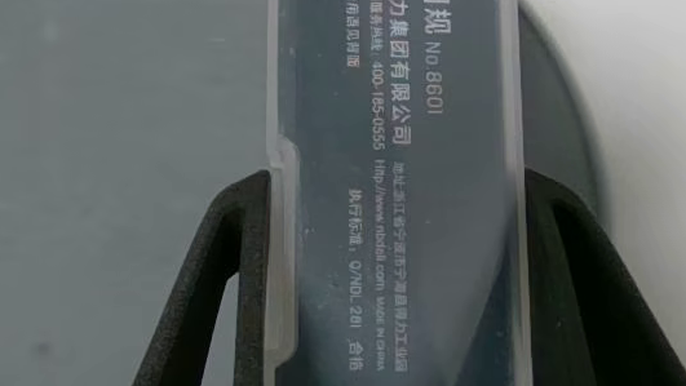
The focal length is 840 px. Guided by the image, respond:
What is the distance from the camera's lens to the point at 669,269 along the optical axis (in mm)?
246

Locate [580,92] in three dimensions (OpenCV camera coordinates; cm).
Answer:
(7.4, -3.1, 26.9)

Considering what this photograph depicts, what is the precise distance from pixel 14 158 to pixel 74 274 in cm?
4.0

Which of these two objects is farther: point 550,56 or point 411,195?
point 550,56

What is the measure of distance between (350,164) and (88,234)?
13.1 cm

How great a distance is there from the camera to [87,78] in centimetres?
24.9

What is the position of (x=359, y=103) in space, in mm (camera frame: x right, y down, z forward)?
(2, -13, 125)

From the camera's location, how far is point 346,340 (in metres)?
0.118

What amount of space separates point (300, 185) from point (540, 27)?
17.2cm

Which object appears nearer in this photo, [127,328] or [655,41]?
[127,328]

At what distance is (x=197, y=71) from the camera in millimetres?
252

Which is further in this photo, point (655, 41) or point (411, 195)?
point (655, 41)

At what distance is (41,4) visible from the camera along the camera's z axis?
0.832 feet

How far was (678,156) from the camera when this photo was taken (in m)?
0.264

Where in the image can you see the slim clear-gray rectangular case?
(402, 260)

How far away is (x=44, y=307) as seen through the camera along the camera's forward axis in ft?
0.725

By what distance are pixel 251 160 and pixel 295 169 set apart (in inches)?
4.73

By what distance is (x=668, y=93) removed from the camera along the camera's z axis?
0.902ft
